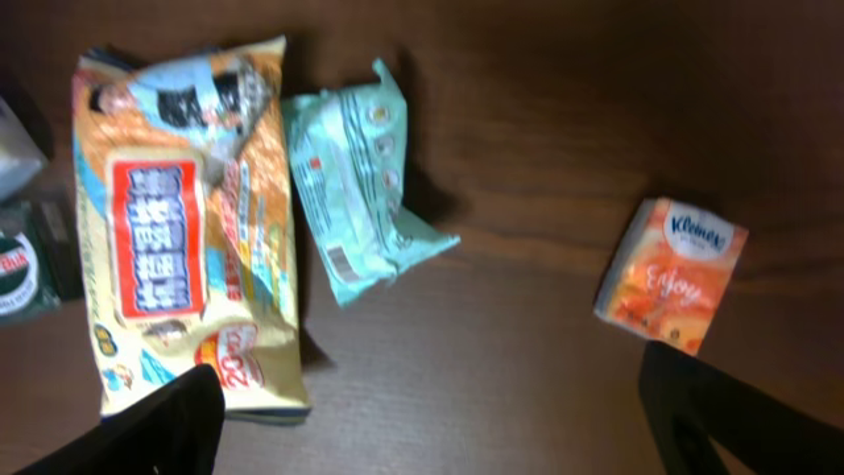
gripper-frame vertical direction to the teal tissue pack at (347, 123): up
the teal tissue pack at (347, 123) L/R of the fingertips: left
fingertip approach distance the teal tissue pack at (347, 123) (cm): 15.5
